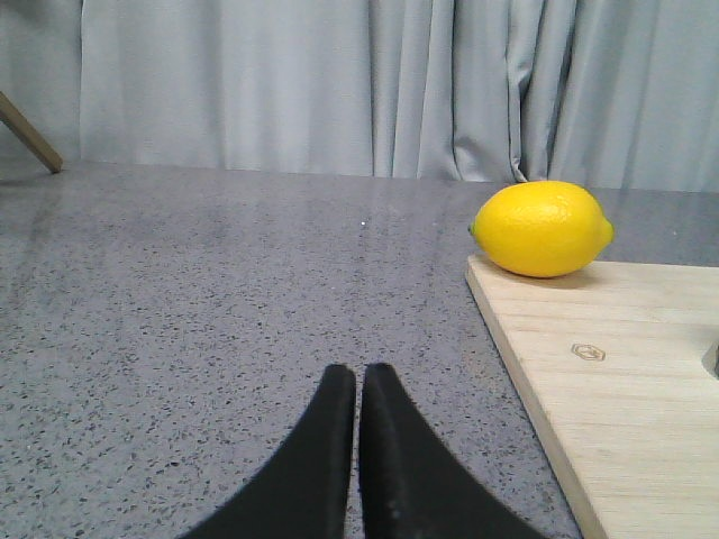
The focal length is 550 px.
<question>Estimate the distance that separates the spot at <528, 193> and the spot at <123, 27>. (Unit: metres) Answer in JSON.</question>
<answer>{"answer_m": 0.534}</answer>
<question>the depth at the spot at <123, 27>, in metres? Answer in JSON.</question>
<answer>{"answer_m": 0.659}</answer>
<question>Which one is less deep in the scene, the spot at <654, 471> or the spot at <528, 193>? Answer in JSON.</question>
<answer>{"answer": "spot at <654, 471>"}</answer>
<question>When you look at this photo, can you tell me which of the two, the spot at <189, 364> or the spot at <445, 250>, is positioned farther away from the camera that took it? Answer in JSON.</question>
<answer>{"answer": "spot at <445, 250>"}</answer>
